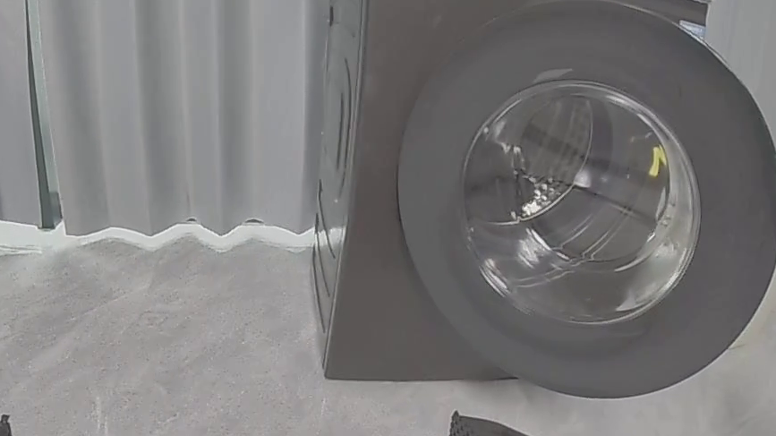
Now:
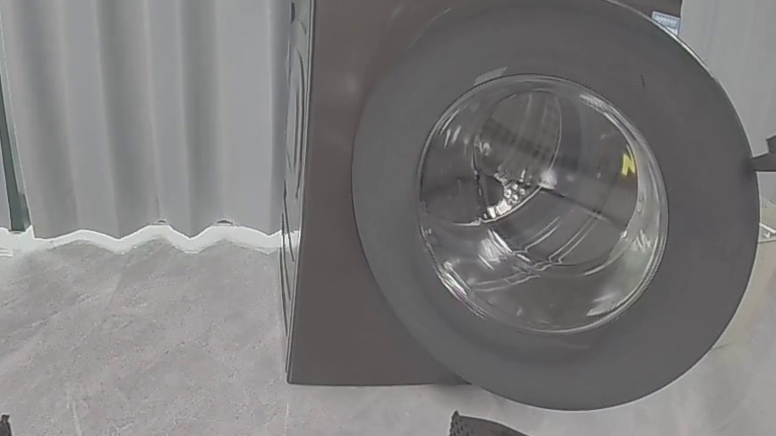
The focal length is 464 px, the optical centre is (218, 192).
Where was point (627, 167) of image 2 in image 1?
[656, 168]
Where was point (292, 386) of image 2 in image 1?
[329, 380]
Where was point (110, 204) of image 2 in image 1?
[143, 202]
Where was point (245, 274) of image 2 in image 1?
[277, 272]
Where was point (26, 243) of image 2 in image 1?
[57, 241]
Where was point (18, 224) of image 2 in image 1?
[49, 221]
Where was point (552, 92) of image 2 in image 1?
[586, 96]
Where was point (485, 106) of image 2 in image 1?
[528, 109]
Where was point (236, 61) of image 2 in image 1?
[271, 63]
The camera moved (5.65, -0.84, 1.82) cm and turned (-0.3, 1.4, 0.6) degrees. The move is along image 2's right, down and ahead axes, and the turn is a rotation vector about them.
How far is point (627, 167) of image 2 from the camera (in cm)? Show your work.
Same point in image 1: (656, 168)
Lens distortion: too large to triangulate
Estimated depth ≈ 59.6 cm
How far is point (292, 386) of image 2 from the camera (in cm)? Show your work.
Same point in image 1: (329, 380)
Lens distortion: too large to triangulate
Estimated depth ≈ 82.4 cm
